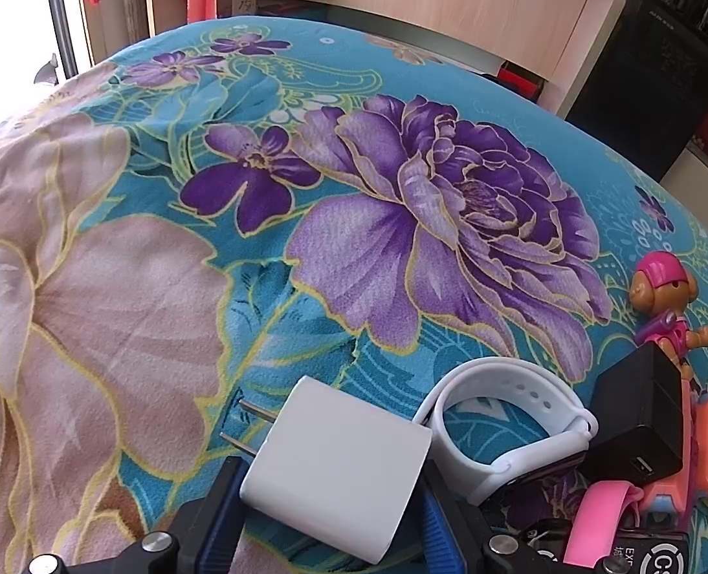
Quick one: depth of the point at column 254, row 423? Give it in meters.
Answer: 0.118 m.
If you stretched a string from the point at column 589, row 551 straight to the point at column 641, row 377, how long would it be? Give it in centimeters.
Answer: 7.1 cm.
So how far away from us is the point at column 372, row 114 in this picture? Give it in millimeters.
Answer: 242 mm.
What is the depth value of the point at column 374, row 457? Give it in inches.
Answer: 3.9 in.
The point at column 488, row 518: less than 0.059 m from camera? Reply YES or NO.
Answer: NO.
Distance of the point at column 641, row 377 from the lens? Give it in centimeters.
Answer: 12.1 cm.
